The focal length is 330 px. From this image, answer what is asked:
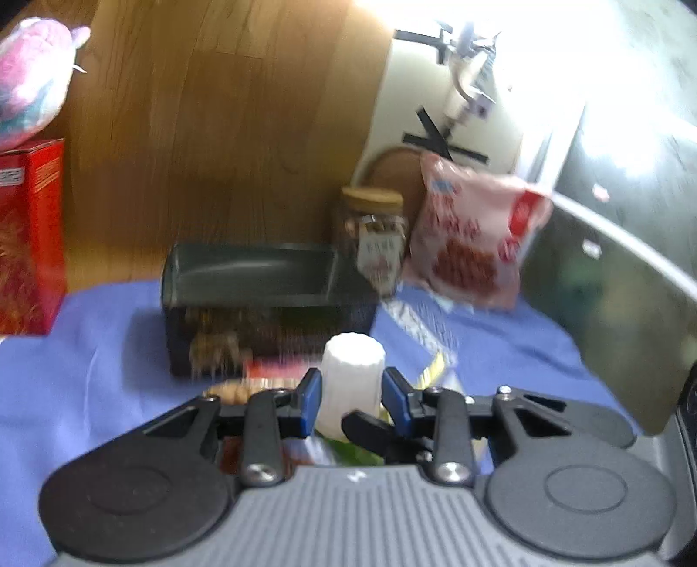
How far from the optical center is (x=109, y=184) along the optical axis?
29.6 cm

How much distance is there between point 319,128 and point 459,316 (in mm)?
341

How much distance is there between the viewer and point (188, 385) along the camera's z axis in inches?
10.10

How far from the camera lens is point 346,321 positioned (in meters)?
0.310

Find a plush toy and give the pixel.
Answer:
(31, 79)

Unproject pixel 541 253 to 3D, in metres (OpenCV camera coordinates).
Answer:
(0.404, -0.102, 0.625)

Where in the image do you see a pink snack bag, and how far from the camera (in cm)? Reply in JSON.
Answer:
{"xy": [471, 244], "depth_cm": 49.1}

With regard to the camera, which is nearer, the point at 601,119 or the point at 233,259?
the point at 233,259

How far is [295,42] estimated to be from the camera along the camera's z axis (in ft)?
0.992

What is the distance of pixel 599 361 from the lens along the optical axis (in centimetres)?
51.0

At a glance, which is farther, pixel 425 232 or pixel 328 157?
pixel 425 232

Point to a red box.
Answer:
(31,236)

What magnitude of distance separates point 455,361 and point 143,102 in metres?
0.497

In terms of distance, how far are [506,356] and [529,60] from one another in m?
0.615

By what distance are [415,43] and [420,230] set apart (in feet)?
1.046

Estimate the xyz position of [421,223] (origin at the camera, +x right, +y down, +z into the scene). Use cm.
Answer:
(10.8, -13.0, 53.2)

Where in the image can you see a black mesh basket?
(270,314)

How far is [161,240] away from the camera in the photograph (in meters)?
0.378

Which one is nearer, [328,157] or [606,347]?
[328,157]

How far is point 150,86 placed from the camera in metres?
0.256

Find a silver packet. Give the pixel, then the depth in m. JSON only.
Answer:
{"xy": [418, 323], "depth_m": 0.446}

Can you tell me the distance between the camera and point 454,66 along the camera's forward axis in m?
0.428

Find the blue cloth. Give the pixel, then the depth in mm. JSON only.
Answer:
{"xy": [87, 371], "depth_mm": 214}
